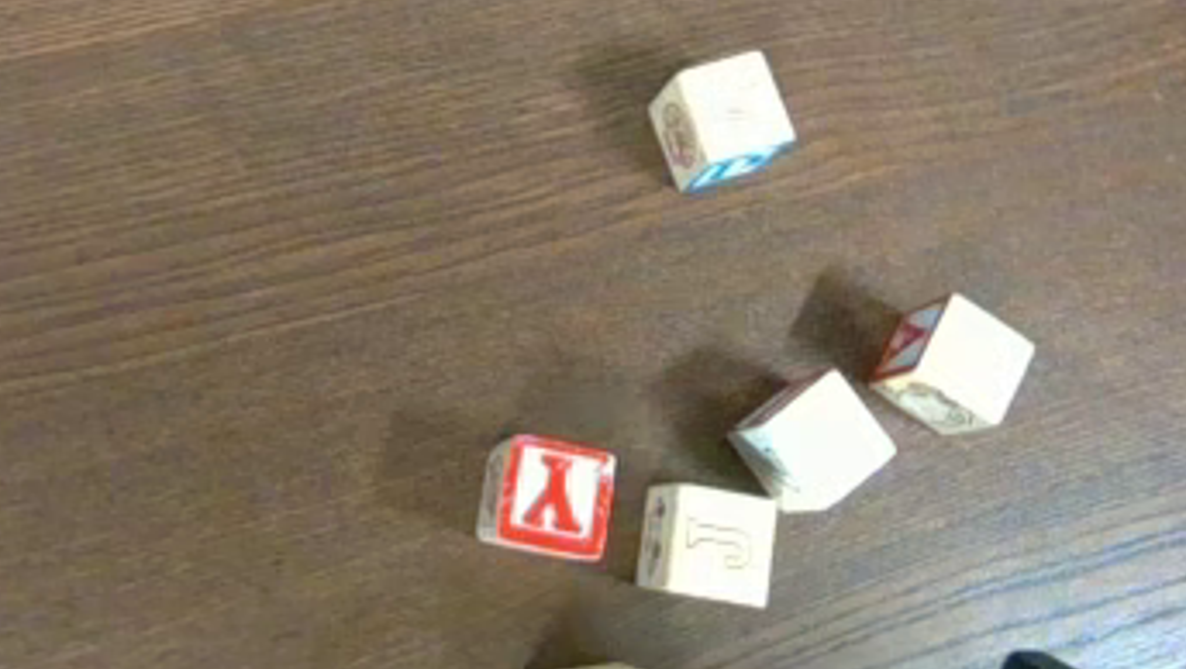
* **the blue-marked cube depth:** 14 inches
